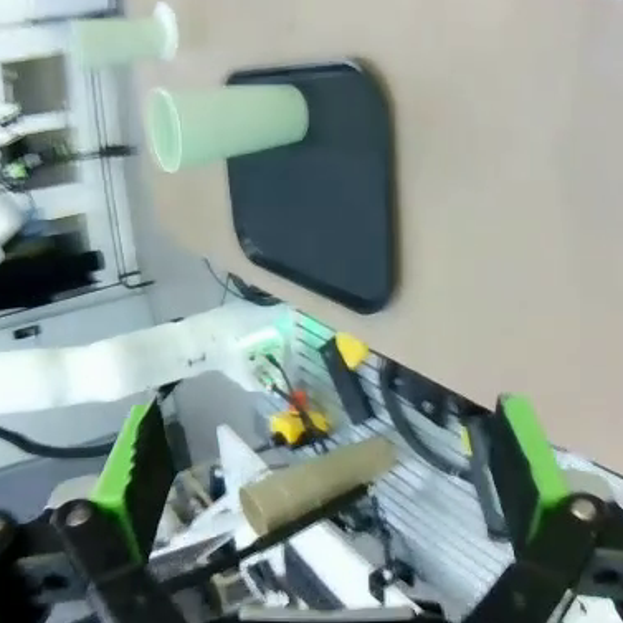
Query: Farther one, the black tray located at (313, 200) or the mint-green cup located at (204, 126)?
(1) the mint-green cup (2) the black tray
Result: (2)
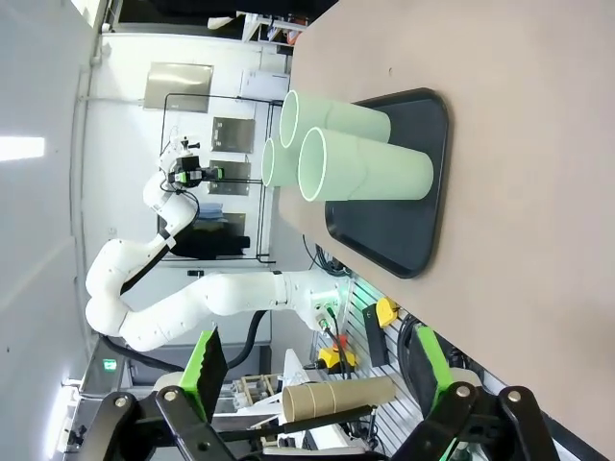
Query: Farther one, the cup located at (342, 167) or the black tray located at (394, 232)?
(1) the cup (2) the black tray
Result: (2)
